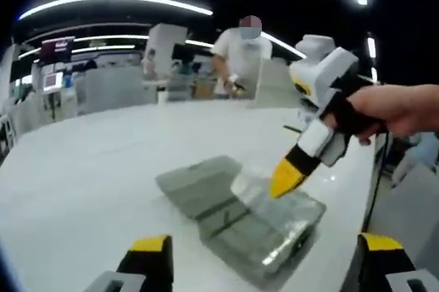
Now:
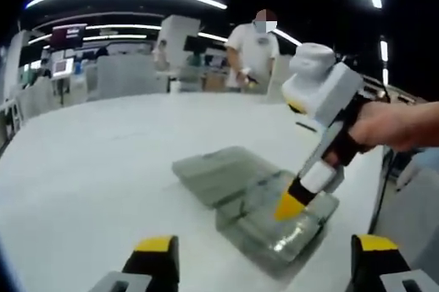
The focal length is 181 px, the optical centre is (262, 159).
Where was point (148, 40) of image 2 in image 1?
[137, 50]
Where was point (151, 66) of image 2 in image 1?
[139, 77]
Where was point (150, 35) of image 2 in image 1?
[138, 44]
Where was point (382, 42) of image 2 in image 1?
[369, 39]
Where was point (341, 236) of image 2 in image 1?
[331, 242]
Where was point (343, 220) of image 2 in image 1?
[334, 222]
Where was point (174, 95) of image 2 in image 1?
[161, 105]
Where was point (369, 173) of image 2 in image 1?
[360, 173]
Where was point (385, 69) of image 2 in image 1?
[373, 68]
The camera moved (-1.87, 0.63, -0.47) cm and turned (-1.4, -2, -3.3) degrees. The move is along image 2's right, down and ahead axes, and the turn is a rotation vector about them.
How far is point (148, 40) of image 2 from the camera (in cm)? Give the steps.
Match in image 1: (137, 50)
Lens distortion: too large to triangulate
Depth ≈ 327.8 cm
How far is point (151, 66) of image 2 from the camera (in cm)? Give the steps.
Match in image 1: (139, 77)
Lens distortion: too large to triangulate
Depth ≈ 93.7 cm
